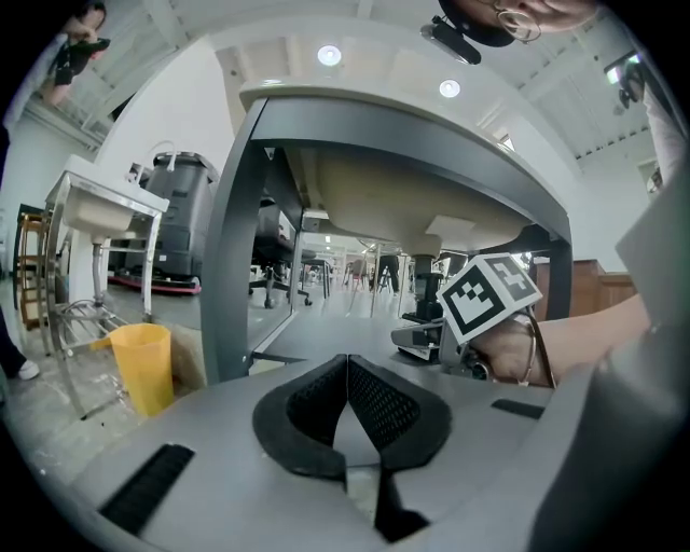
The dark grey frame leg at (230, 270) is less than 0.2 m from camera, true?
Yes.
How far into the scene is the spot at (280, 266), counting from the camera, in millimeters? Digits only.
1243
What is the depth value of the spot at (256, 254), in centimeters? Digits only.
110.2
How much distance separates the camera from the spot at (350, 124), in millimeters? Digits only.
132
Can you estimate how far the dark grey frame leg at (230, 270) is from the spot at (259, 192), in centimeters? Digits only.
10.1
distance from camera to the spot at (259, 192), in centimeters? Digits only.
17.1
